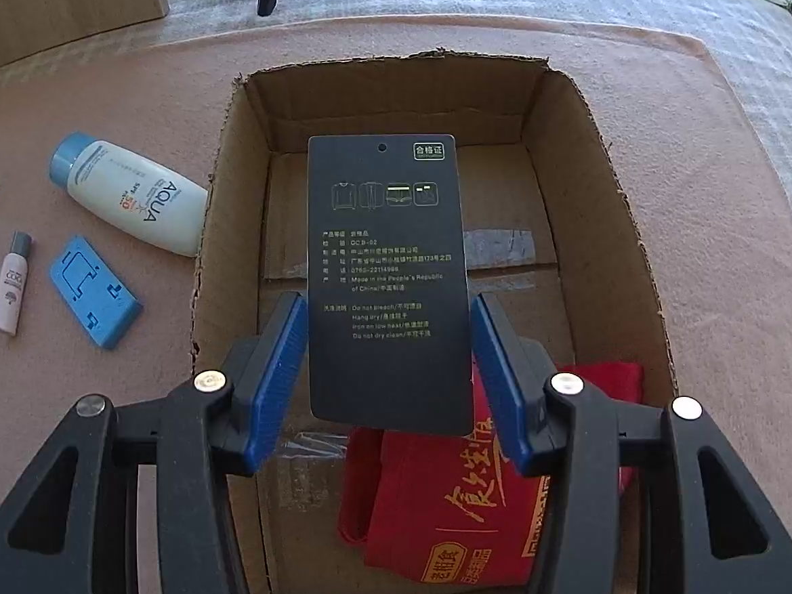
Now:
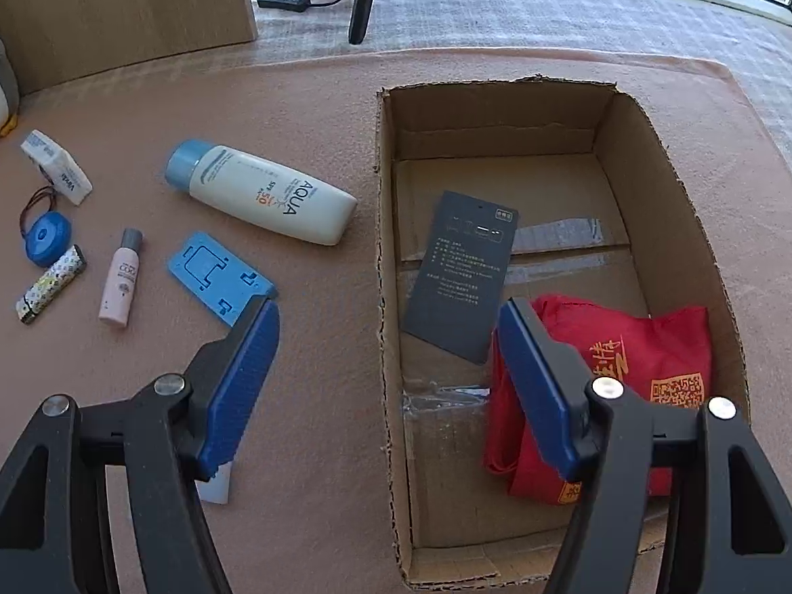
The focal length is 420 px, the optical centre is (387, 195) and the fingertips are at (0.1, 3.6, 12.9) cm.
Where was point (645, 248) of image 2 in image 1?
[575, 271]
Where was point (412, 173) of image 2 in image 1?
[291, 169]
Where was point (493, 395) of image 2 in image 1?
[346, 456]
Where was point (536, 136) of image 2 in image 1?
[445, 123]
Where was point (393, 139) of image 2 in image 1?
[266, 130]
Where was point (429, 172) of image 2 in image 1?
[310, 169]
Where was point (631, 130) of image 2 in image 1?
[564, 118]
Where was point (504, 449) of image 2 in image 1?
[359, 516]
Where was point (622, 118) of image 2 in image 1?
[555, 103]
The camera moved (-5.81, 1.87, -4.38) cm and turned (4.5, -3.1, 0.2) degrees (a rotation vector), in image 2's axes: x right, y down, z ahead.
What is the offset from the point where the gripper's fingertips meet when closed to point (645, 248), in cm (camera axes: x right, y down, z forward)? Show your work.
In image 1: (575, 271)
Lens distortion: significant, but it mostly cancels in the depth
Without the rotation = (575, 271) rotated by (-4.5, 3.1, -0.2) degrees = (607, 307)
Disparity in y = 307 - 248 = 59 px
Pixels from centre = 307 - 195 = 112 px
Depth = (focal length · move down - pixels from centre · move ahead) / disparity = (420 · 1.87 - 112 · (-4.38)) / 59 = (785.4 - (-490.56)) / 59 = 1275.96 / 59 = 21.6 cm
Right of the camera ≈ 15.5 cm
Down from the camera ≈ 3.2 cm
From the fingertips = (right, down, depth) - fingertips = (15.5, 3.2, 21.6) - (0.1, 3.6, 12.9) = (15.4, -0.4, 8.7) cm
Between the fingers? no
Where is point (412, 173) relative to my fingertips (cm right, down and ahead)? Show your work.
In image 1: (291, 169)
Lens distortion: small
Without the rotation = (291, 169) rotated by (-4.5, 3.1, -0.2) degrees = (315, 202)
Disparity in x = 315 - 412 = -97 px
Pixels from centre = 315 - 387 = -72 px
Depth = (focal length · move right - pixels from centre · move ahead) / disparity = (420 · (-5.81) - (-72) · (-4.38)) / (-97) = (-2440.2 - 315.36) / (-97) = -2755.56 / (-97) = 28.4 cm
Right of the camera = (x - centre x) · depth / focal length = (412 - 387) · 28.4 / 420 = 1.7 cm
Down from the camera = (y - centre y) · depth / focal length = (173 - 195) · 28.4 / 420 = -1.5 cm
From the fingertips = (right, down, depth) - fingertips = (1.7, -1.5, 28.4) - (0.1, 3.6, 12.9) = (1.6, -5.1, 15.5) cm
Between the fingers? no
